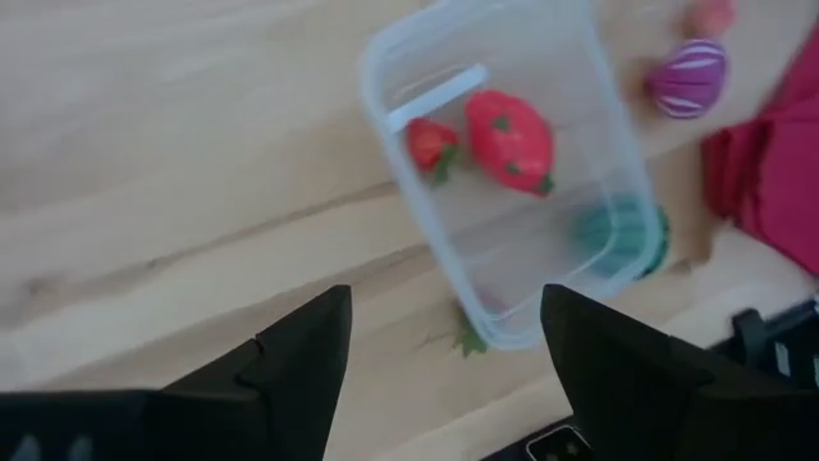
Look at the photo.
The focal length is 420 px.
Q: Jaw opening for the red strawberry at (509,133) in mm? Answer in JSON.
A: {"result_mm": 48}
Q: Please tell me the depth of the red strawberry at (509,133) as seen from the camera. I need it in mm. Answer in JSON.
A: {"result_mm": 239}
